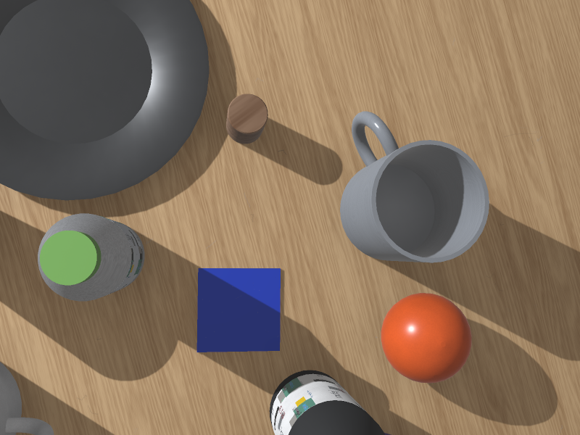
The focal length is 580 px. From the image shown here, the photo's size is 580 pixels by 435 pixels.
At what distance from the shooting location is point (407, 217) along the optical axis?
469 millimetres

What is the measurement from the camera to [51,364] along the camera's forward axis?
0.429 meters

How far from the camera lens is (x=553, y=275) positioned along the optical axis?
488mm

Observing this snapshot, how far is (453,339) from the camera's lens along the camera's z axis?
40.4cm

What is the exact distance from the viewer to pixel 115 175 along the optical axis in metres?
0.431

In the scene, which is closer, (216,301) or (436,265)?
(216,301)

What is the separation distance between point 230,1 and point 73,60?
131 millimetres

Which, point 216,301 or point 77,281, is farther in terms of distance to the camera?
point 216,301

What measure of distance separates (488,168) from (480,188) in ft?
0.345

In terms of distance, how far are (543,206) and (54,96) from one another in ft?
1.335

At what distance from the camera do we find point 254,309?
450mm

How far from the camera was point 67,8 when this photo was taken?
17.39 inches

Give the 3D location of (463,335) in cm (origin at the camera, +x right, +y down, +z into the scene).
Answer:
(12.4, 8.4, 41.0)

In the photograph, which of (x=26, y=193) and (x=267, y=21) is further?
(x=267, y=21)

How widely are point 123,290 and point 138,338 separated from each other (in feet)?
0.125

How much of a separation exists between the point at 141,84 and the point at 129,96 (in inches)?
0.53

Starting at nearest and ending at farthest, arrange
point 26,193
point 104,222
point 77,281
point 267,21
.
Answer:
1. point 77,281
2. point 104,222
3. point 26,193
4. point 267,21

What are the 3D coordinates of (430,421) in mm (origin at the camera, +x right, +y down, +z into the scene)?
(114, 165, 466)

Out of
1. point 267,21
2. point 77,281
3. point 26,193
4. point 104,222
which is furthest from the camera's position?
point 267,21

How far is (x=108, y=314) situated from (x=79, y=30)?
218mm

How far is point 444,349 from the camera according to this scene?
1.319 ft

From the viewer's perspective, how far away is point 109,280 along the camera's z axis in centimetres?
34.5

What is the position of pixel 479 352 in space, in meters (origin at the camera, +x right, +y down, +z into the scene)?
(0.157, 0.112, 0.475)
